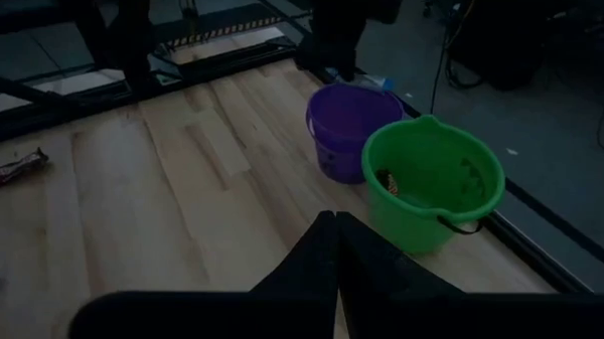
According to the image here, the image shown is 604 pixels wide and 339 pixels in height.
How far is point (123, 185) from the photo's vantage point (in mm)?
549

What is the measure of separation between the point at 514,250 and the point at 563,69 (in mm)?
2603

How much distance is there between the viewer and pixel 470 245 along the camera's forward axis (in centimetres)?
46.2

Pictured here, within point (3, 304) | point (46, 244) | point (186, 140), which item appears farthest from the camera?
point (186, 140)

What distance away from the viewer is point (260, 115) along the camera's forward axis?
67.9cm

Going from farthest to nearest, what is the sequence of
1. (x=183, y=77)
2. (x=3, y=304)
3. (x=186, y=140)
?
(x=183, y=77) > (x=186, y=140) > (x=3, y=304)

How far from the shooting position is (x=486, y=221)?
19.00 inches

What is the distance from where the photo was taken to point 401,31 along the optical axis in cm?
283.5

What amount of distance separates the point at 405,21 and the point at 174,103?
9.297 ft

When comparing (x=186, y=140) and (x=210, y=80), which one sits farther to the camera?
(x=210, y=80)

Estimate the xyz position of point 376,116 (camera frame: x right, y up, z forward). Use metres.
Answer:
(0.125, 0.089, 0.544)

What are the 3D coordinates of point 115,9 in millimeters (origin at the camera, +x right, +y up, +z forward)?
(-591, 507, 1041)

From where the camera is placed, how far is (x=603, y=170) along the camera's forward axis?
1.66 meters

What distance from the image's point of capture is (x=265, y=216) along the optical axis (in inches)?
19.82

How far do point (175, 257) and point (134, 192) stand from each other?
6.00 inches

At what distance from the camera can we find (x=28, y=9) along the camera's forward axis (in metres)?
0.92

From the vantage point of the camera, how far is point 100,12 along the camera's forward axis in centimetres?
102.0

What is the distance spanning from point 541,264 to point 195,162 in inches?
21.55

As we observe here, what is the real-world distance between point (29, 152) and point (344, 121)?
58.0 cm

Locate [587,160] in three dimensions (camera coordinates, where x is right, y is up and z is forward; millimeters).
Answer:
(1527, 49, 1714)

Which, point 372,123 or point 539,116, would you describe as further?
point 539,116

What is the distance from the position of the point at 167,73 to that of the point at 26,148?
11.88 inches

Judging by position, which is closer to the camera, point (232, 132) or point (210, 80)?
point (232, 132)
